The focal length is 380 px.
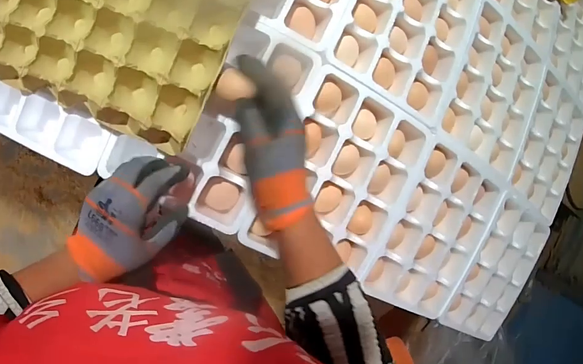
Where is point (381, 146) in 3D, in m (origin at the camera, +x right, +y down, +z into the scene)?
(0.119, -0.045, 0.486)

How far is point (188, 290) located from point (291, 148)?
0.620ft

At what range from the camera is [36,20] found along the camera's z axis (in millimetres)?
336

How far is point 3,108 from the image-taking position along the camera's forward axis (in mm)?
395

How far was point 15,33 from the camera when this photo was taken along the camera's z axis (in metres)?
0.327

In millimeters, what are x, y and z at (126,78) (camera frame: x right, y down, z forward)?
(-176, -114, 375)

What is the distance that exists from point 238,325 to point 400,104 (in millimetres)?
342

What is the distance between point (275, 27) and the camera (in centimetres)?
41.3

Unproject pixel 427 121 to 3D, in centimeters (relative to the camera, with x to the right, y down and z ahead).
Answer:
(18.9, -8.0, 49.1)

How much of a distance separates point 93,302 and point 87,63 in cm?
26.7

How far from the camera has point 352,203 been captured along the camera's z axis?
1.593 ft

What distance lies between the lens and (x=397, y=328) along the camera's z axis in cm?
176.3

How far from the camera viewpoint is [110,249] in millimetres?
326

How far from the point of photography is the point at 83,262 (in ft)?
1.033

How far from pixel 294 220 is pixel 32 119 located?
0.369 meters

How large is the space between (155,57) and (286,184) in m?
0.201

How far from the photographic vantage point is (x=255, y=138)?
13.38 inches

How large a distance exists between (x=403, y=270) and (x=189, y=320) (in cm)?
37.2
